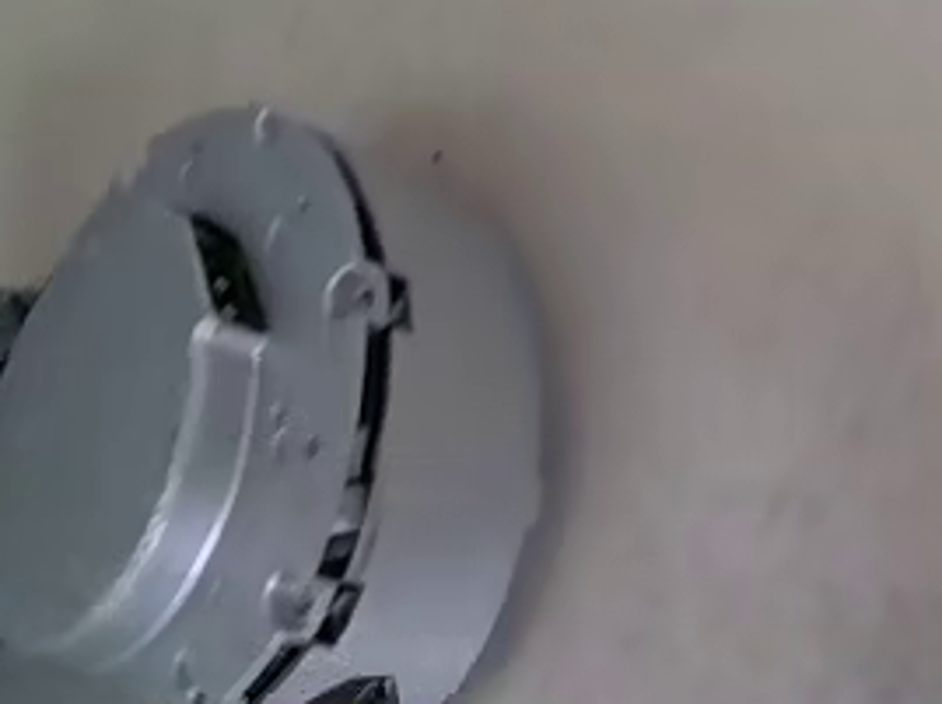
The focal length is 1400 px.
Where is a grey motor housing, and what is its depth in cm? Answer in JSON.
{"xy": [257, 457], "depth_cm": 15.5}
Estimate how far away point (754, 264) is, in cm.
16.0
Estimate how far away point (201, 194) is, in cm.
17.2
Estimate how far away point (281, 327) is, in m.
0.16
